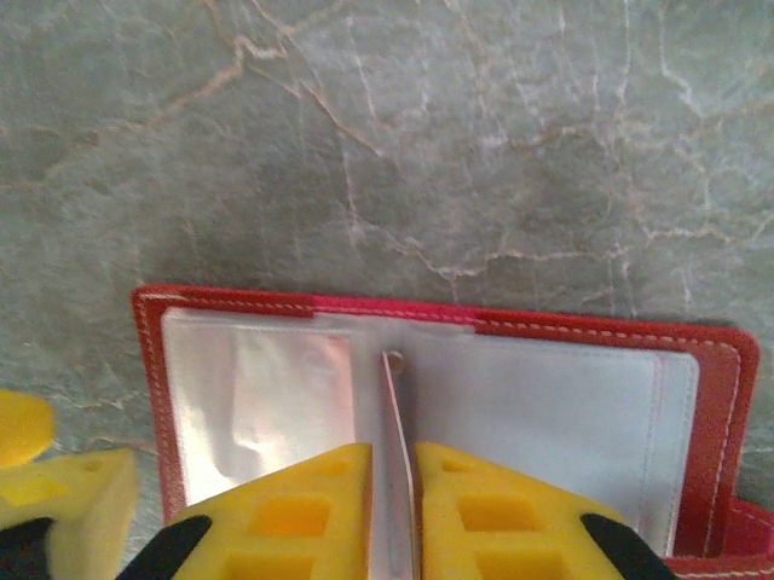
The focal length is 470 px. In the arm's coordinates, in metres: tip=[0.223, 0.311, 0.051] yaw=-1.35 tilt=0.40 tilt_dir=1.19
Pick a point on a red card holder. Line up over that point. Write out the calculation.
Red card holder: pixel (723, 540)
Going straight down, the gripper lands at: (427, 405)
Gap right in the picture: about 0.068 m
Gap up in the picture: about -0.025 m
Picture right, in the arm's axes = (cos(yaw), sin(yaw)) = (cos(-1.35), sin(-1.35)) = (0.219, -0.976)
Picture up, in the arm's axes = (-sin(yaw), cos(yaw)) = (0.976, 0.219)
Move = gap right * picture right + gap up * picture up = 0.068 * (0.219, -0.976) + (-0.025) * (0.976, 0.219) = (-0.010, -0.072) m
Goal = tip + move = (0.223, 0.311) + (-0.010, -0.072) = (0.213, 0.239) m
Length of the move = sqrt((-0.010)^2 + (-0.072)^2) = 0.073 m
Lined up already (within 0.02 m)? 0.073 >= 0.02, so no
